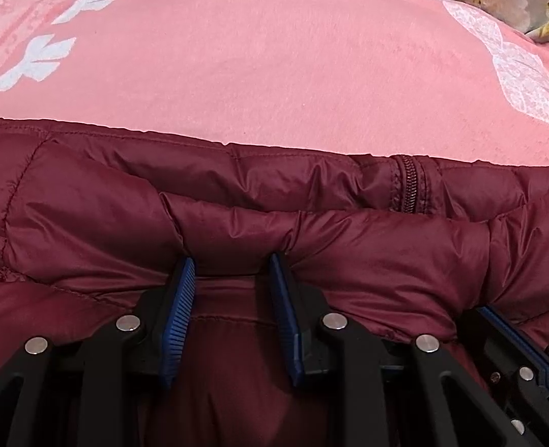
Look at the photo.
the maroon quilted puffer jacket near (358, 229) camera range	11.5 cm.
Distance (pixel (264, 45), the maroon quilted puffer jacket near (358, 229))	20.9 cm.
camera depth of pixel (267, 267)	12.0 cm.
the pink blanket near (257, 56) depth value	23.9 cm.
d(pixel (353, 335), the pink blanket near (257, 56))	23.8 cm.
